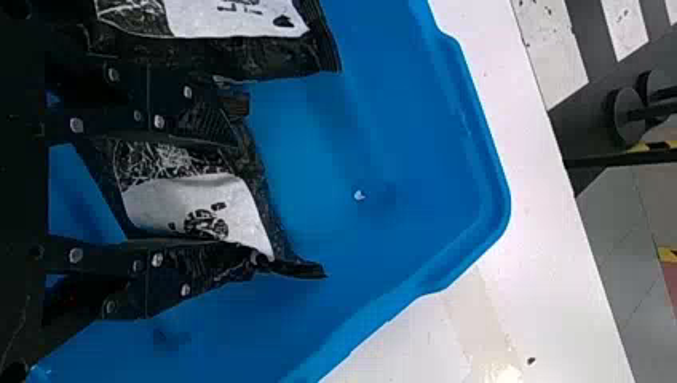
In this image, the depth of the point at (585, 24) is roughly 1.62m.
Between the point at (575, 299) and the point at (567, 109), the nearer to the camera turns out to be the point at (575, 299).
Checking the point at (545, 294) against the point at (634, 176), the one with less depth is the point at (545, 294).
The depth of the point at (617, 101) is 1.72m.
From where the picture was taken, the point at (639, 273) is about 1.77m away.
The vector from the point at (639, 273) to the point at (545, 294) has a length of 2.02m.
